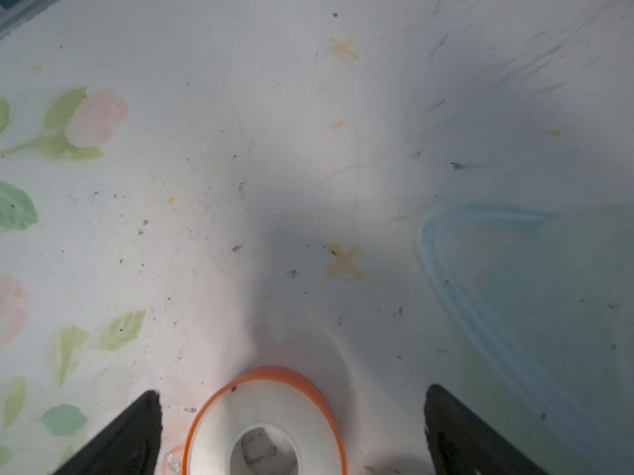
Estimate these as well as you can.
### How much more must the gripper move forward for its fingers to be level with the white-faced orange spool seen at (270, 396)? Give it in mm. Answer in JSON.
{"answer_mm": 22}

